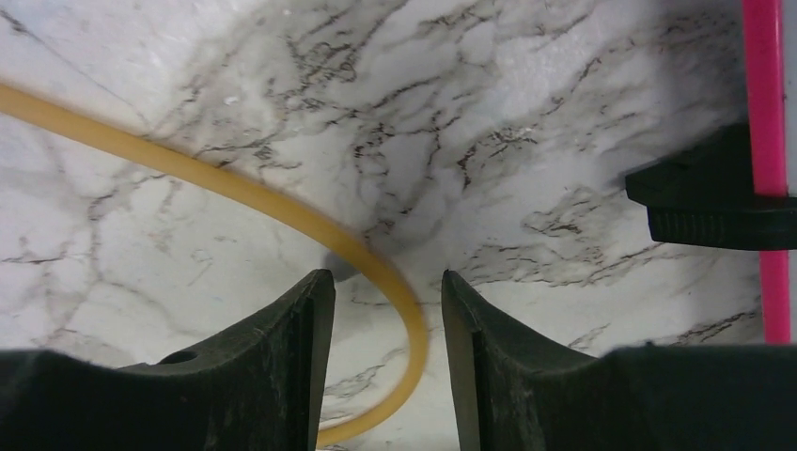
> lateral offset of the amber tubing from the gripper fingers?
11cm left
> Depth of the amber tubing from the viewer?
Roughly 12cm
